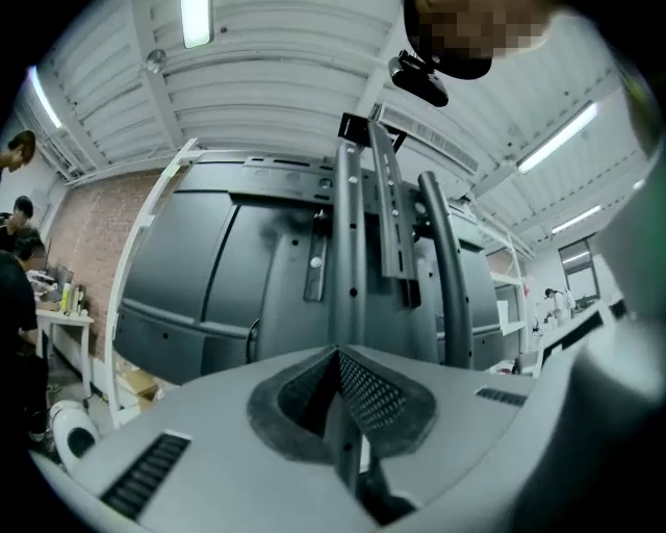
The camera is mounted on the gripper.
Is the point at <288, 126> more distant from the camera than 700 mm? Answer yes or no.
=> yes
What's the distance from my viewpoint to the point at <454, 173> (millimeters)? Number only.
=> 1287
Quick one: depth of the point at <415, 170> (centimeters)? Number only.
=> 135.5
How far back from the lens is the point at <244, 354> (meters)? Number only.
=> 0.221
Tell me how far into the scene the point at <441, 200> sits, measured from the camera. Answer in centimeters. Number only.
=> 29.7
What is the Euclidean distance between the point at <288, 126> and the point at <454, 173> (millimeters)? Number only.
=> 1821
